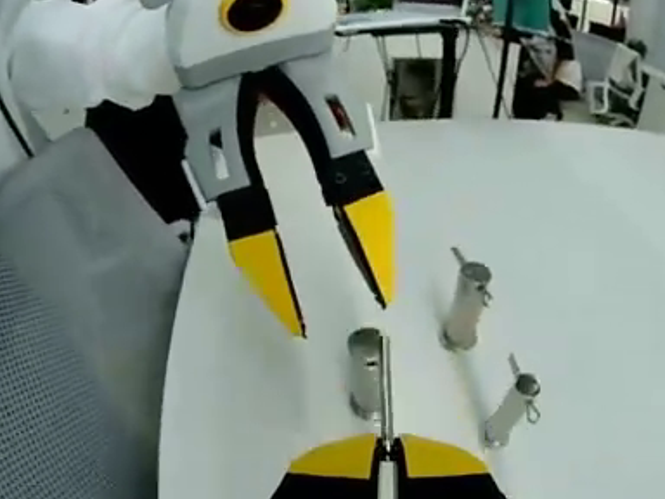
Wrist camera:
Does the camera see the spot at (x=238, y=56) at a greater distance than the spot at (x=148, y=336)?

no

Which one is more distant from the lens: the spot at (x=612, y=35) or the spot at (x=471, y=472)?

the spot at (x=612, y=35)

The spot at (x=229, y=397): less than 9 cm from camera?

no

